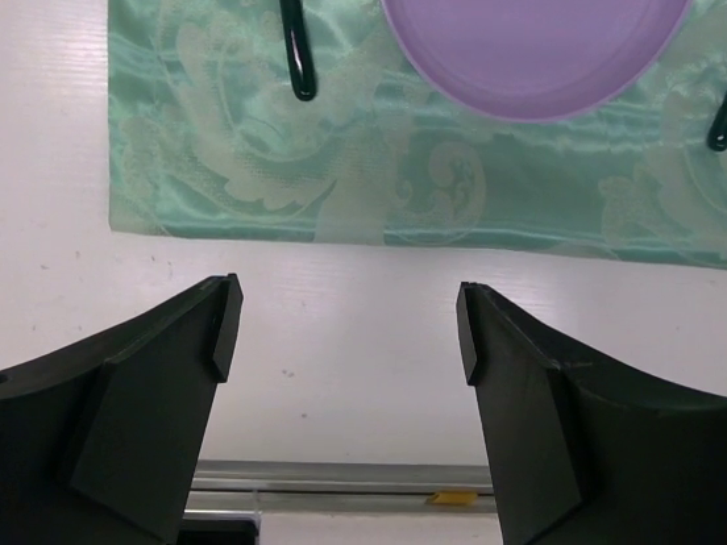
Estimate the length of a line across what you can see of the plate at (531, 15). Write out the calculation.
True size ≈ 18.2 cm
Edges: (387, 17), (684, 17)
Size in the image = 684 - 387 = 297 px
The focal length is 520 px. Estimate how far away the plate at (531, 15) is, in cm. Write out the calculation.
Distance from the camera = focal length × true size / size in the image = 520 × 18.2 / 297 = 31.9 cm
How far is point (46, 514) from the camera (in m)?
0.071
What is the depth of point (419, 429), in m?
0.422
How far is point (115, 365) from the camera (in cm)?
8.5
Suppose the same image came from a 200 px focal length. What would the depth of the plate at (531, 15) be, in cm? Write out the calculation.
Distance from the camera = focal length × true size / size in the image = 200 × 18.2 / 297 = 12.3 cm
